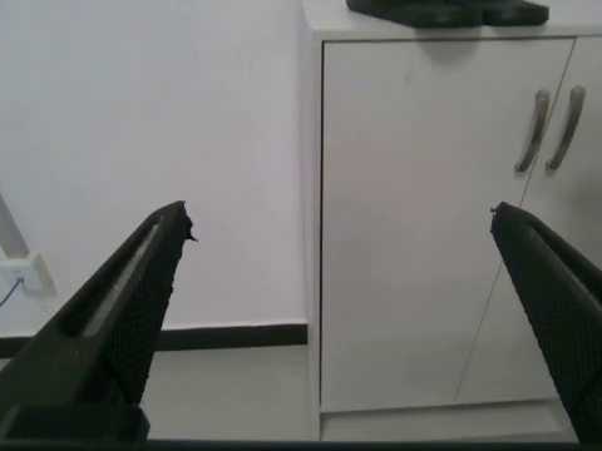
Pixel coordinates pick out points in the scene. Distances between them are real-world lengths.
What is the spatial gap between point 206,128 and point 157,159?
10.7 centimetres

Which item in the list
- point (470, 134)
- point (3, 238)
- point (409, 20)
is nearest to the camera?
point (409, 20)

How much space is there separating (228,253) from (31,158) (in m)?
0.39

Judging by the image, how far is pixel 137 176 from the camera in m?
0.74

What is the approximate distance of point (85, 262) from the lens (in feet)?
2.75

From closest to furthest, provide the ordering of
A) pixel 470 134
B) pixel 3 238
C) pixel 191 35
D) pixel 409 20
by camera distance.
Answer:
pixel 409 20, pixel 470 134, pixel 191 35, pixel 3 238

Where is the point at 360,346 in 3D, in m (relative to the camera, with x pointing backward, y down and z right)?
(-0.633, 0.188, 0.092)

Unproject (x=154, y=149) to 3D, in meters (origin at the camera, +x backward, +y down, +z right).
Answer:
(-0.719, -0.132, -0.256)

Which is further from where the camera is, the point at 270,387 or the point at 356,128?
the point at 270,387

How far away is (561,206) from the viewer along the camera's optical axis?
0.50 meters

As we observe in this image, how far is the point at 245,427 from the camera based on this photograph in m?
0.85

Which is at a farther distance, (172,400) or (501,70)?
(172,400)

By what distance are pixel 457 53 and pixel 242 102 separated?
15.14 inches

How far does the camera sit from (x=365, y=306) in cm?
58.0

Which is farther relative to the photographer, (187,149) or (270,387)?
(270,387)

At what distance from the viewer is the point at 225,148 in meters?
0.72

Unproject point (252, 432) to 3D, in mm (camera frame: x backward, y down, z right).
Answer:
(-809, 413, -97)

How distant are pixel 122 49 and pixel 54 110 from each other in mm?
159

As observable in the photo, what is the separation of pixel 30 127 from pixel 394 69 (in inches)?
24.19

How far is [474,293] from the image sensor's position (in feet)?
1.92

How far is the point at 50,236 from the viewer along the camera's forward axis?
80.0 cm

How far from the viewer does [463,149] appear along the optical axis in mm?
447

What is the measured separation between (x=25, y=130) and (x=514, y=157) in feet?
2.44
